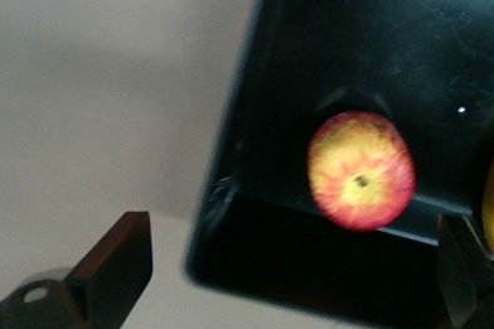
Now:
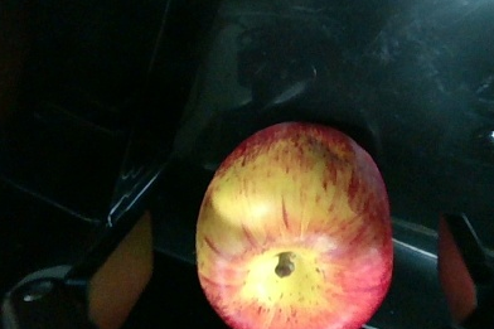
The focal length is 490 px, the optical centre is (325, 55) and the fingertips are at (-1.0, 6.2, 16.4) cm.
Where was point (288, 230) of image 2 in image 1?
[365, 162]
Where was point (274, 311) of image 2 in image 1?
[357, 207]
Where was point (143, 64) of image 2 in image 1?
[256, 85]
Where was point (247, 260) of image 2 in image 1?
[344, 180]
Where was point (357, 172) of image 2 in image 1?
[392, 132]
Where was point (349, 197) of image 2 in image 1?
[392, 144]
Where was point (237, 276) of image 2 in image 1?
[338, 190]
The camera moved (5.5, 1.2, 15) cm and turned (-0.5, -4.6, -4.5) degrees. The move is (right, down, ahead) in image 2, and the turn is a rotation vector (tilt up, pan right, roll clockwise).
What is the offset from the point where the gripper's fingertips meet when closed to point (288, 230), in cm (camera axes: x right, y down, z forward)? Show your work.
Same point in image 1: (365, 162)
Lens distortion: small
With the camera's turn undone = (365, 162) rotated by (0.5, 4.6, 4.5) degrees = (396, 163)
Disparity in x = 396 - 288 = 108 px
Pixels from centre = 396 - 325 = 71 px
Depth = (focal length · move right - pixels from centre · move ahead) / disparity = (490 · 5.5 - 71 · 15) / 108 = (2695 - 1065) / 108 = 1630 / 108 = 15.1 cm
Right of the camera = (x - centre x) · depth / focal length = (288 - 325) · 15.1 / 490 = -1.1 cm
Down from the camera = (y - centre y) · depth / focal length = (230 - 55) · 15.1 / 490 = 5.4 cm
From the fingertips = (right, down, depth) - fingertips = (-1.1, 5.4, 15.1) - (-1.0, 6.2, 16.4) = (-0.1, -0.8, -1.3) cm
Between the fingers? yes
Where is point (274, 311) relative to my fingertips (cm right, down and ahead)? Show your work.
Same point in image 1: (357, 207)
Lens distortion: small
With the camera's turn undone = (357, 207) rotated by (0.5, 4.6, 4.5) degrees = (385, 207)
Disparity in x = 385 - 274 = 111 px
Pixels from centre = 385 - 325 = 60 px
Depth = (focal length · move right - pixels from centre · move ahead) / disparity = (490 · 5.5 - 60 · 15) / 111 = (2695 - 900) / 111 = 1795 / 111 = 16.2 cm
Right of the camera = (x - centre x) · depth / focal length = (274 - 325) · 16.2 / 490 = -1.7 cm
Down from the camera = (y - centre y) · depth / focal length = (311 - 55) · 16.2 / 490 = 8.5 cm
From the fingertips = (right, down, depth) - fingertips = (-1.7, 8.5, 16.2) - (-1.0, 6.2, 16.4) = (-0.7, 2.3, -0.2) cm
Between the fingers? no
